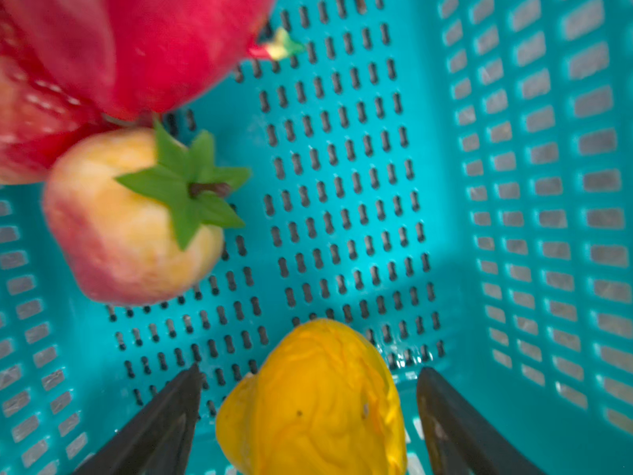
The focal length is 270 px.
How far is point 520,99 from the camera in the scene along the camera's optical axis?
96mm

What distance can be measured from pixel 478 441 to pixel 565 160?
81 millimetres

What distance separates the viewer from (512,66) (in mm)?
96

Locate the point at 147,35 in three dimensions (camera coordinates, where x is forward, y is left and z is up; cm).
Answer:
(6.6, 4.4, 4.9)

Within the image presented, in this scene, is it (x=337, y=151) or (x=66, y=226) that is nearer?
(x=66, y=226)

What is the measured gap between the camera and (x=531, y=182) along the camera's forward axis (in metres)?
0.099

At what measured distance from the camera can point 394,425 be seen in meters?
0.094

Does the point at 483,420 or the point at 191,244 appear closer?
the point at 483,420

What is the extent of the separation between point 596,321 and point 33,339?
8.83 inches

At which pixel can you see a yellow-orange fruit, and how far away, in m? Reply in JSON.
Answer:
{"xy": [316, 402], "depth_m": 0.088}

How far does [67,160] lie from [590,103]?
0.524 ft

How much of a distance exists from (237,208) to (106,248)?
0.193 feet

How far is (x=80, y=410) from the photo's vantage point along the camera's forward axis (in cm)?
13.1

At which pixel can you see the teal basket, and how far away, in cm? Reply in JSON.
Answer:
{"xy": [533, 164], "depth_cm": 9.7}

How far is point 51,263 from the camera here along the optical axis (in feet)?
0.400

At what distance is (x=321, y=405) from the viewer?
0.287 feet

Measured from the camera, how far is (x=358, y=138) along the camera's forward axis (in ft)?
0.431

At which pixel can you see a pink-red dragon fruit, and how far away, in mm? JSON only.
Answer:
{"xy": [164, 53], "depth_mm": 71}

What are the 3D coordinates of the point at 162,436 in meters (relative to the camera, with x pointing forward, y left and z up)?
(0.071, 0.042, -0.050)

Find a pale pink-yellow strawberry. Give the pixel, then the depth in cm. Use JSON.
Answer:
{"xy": [130, 222], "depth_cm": 8.1}

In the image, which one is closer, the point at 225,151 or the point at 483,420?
the point at 483,420
